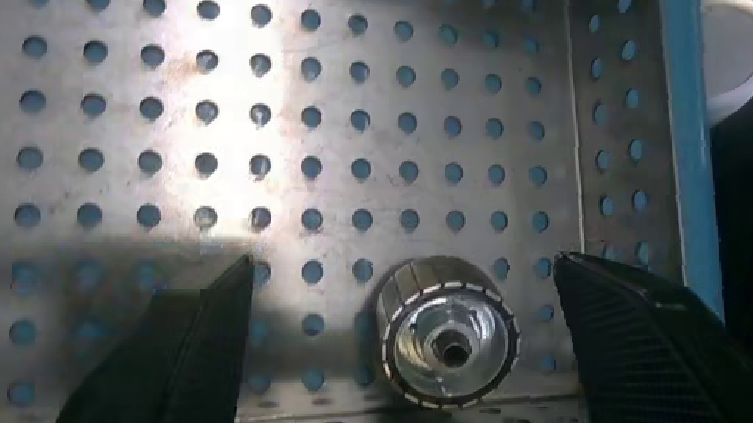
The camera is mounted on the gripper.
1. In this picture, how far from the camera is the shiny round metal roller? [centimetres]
15.4
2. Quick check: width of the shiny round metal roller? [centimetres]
3.8
